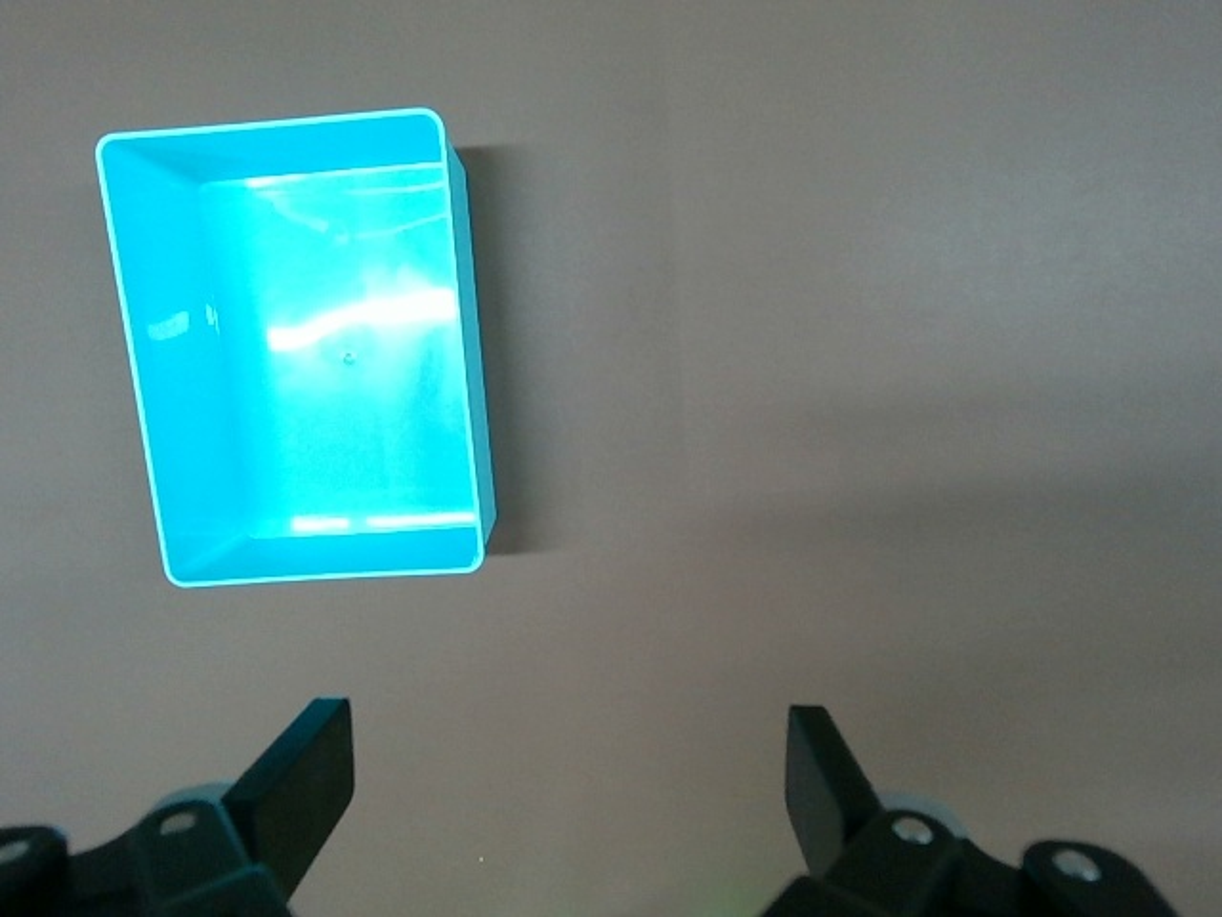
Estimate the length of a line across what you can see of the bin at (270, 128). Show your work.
Actual span ≈ 32.6 cm
Edges: (276, 121), (319, 578)
Span in pixels = √((319 − 276)² + (578 − 121)²) = 459 px
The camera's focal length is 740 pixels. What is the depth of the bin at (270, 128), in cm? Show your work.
Depth = focal length × actual span ÷ span in pixels = 740 × 32.6 ÷ 459 = 52.6 cm
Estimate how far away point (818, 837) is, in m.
0.126
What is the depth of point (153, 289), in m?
0.553
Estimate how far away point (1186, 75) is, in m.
0.567
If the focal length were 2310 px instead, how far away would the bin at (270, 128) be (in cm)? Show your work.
Depth = focal length × actual span ÷ span in pixels = 2310 × 32.6 ÷ 459 = 164.1 cm
